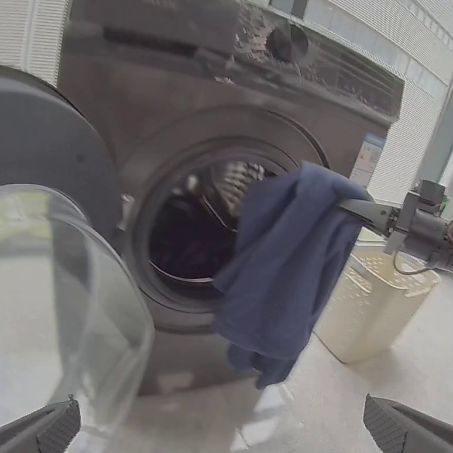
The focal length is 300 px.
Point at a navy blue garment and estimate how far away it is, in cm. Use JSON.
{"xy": [295, 240], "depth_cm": 38.3}
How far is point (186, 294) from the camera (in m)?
0.60
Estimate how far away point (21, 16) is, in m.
0.74
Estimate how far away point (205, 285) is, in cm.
65.2
